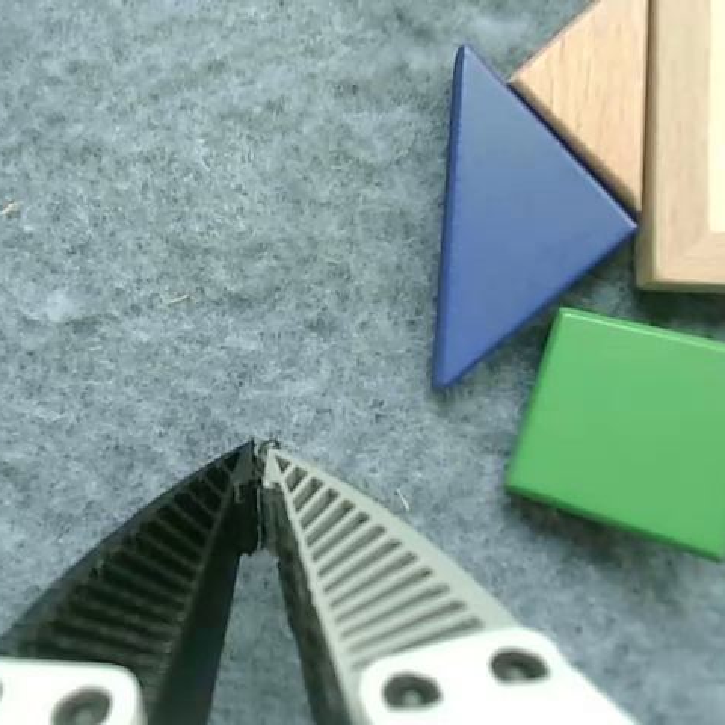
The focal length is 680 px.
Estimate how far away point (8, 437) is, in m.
0.139
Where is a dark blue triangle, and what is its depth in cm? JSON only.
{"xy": [512, 228], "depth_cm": 12.4}
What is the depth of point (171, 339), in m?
0.137
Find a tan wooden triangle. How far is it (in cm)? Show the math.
Position in the image: (595, 89)
Endpoints: (528, 102), (644, 105)
Apparent span = √((644 - 528)² + (105 - 102)²) = 116 px
Real span ≈ 2.0 cm
Depth = focal length · real span / apparent span = 680 · 2.0 / 116 = 11.7 cm
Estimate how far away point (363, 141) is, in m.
0.137
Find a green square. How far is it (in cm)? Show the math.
Position in the image: (642, 429)
Endpoints: (620, 526), (679, 333)
Apparent span = √((679 - 620)² + (526 - 333)²) = 202 px
Real span ≈ 3.4 cm
Depth = focal length · real span / apparent span = 680 · 3.4 / 202 = 11.4 cm
